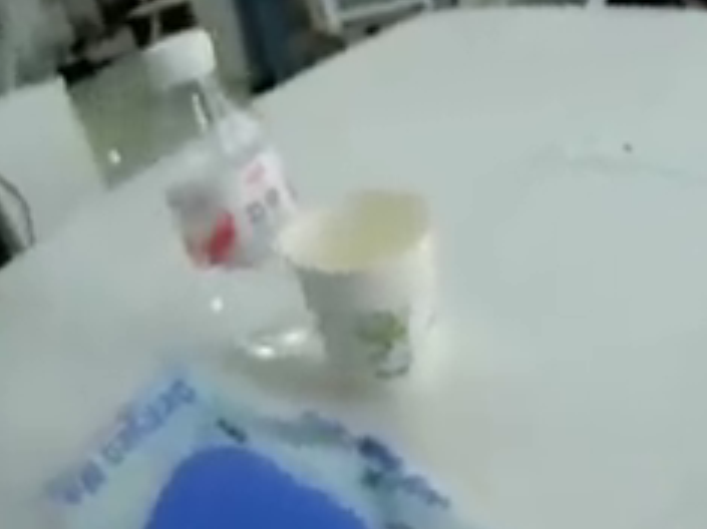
Before I do anything, I need to know how wide the white paper cup is. Answer in a sentence.
The white paper cup is roughly 5.7 cm across.
Give me the range from the camera to the white paper cup. Answer in a sentence.
The depth of the white paper cup is 27.0 cm.
What's the physical length of the white paper cup? Answer in a sentence.
The object referred to as the white paper cup is roughly 8.7 cm long.
the depth at the bottle? Answer in a sentence.
The bottle has a depth from the camera of 29.6 cm.
